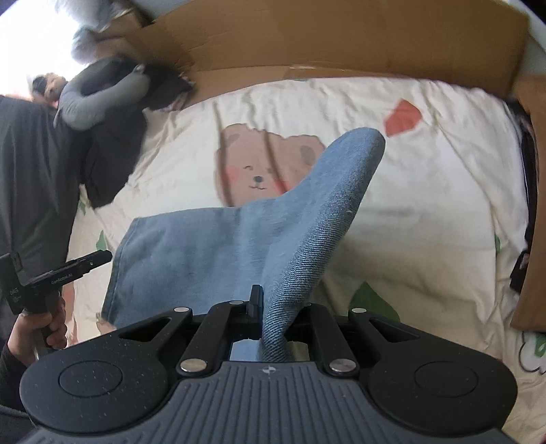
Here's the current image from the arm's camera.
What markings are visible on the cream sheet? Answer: The sheet bears printed shapes in pinkish-brown, red and green.
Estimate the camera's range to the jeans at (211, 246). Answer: About 0.365 m
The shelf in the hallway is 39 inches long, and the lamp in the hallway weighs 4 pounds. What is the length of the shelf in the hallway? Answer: 39 inches
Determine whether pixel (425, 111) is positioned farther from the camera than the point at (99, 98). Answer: No
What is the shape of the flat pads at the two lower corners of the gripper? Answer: Rounded, roughly oval
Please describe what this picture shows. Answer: A black gripper holds up part of a blue cloth garment above a pale printed sheet, while a person's hand grips a black device at the left.
